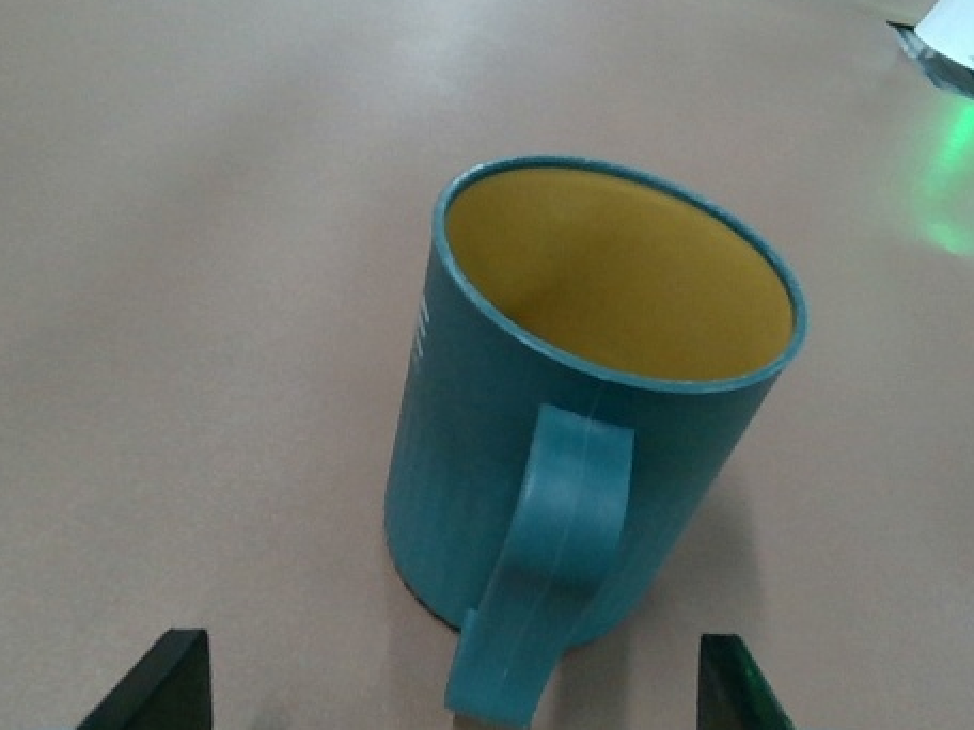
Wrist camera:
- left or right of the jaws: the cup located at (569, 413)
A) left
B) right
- B
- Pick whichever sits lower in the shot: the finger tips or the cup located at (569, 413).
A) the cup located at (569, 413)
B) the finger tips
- B
